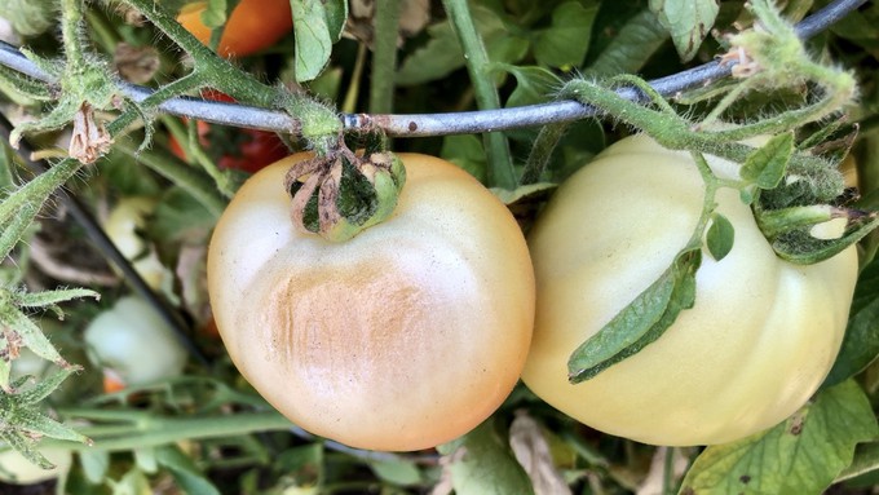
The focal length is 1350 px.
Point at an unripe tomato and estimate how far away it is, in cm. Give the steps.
Pixel: (709, 340)
Edges: (538, 219), (812, 392)
Span in the image = sqrt((812 - 538)^2 + (392 - 219)^2) = 324 px
Physical span: about 7.4 cm
Distance from the camera = focal length * physical span / span in the image = 1350 * 7.4 / 324 = 30.8 cm
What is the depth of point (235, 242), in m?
0.303
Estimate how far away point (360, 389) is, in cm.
28.9
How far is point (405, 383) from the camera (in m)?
0.289
